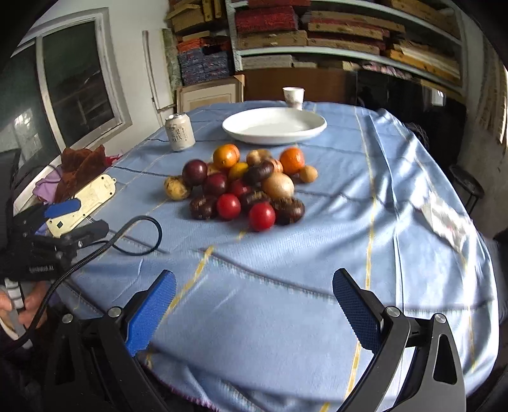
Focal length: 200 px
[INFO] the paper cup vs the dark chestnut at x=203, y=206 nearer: the dark chestnut
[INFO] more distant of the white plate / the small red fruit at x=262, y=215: the white plate
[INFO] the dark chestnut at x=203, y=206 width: 1.4 in
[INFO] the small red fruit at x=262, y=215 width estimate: 1.2 in
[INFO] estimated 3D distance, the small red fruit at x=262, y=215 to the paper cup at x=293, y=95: 21.8 in
